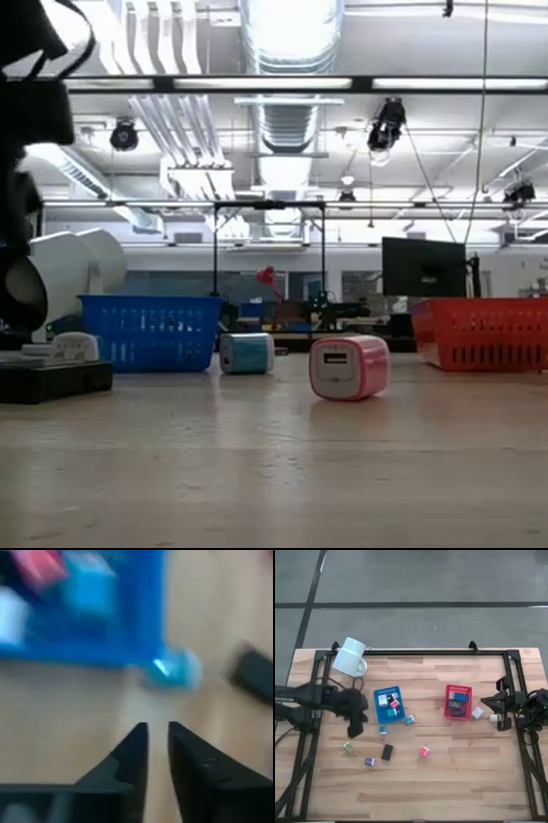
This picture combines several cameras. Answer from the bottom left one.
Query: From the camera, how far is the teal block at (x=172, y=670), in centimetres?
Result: 18.6 centimetres
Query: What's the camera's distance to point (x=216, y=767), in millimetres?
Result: 66 millimetres
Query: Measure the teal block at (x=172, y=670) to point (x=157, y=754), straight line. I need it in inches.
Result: 2.7 inches
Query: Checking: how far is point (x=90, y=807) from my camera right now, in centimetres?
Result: 3.5 centimetres
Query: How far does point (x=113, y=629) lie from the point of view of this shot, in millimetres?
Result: 196 millimetres
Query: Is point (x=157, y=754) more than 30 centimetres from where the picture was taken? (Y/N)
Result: N
